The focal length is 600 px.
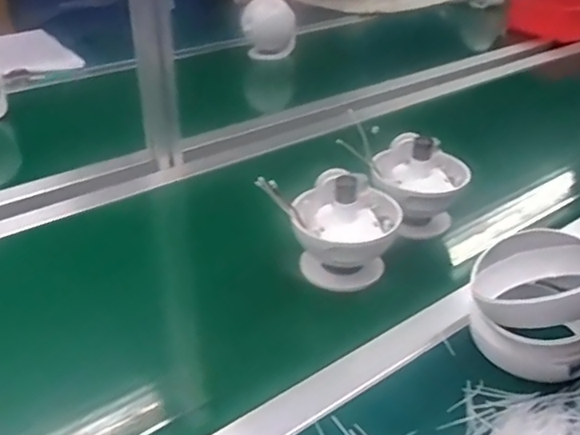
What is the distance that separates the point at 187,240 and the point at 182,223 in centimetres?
3.1

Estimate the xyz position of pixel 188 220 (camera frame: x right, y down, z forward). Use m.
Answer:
(-0.167, 0.005, 0.979)

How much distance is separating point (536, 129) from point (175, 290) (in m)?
0.789

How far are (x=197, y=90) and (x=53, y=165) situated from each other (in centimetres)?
37.9

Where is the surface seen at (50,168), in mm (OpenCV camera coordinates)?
(-513, -106, 1273)

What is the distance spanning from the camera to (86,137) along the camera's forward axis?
125.9 centimetres

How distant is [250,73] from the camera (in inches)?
54.23

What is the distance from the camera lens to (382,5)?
6.352 feet

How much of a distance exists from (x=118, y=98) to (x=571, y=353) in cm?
98.3

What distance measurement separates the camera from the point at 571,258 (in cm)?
55.3

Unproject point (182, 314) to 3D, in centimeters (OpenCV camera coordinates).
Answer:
(-19.4, 17.6, 108.0)

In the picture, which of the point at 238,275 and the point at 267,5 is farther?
the point at 267,5

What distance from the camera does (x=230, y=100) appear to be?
1441 mm

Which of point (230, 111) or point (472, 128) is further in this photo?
point (230, 111)

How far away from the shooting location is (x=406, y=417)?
0.502 meters

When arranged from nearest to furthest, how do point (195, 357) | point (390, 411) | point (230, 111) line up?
point (390, 411)
point (195, 357)
point (230, 111)

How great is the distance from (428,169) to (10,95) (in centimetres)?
88.1

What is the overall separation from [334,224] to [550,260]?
21.3 cm

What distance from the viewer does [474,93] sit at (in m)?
1.268

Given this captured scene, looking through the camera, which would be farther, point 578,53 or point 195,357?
point 578,53

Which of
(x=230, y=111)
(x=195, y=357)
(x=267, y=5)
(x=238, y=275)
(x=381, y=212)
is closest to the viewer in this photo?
(x=381, y=212)

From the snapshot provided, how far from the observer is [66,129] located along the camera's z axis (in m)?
1.243

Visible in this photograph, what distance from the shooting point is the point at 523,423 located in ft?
1.631
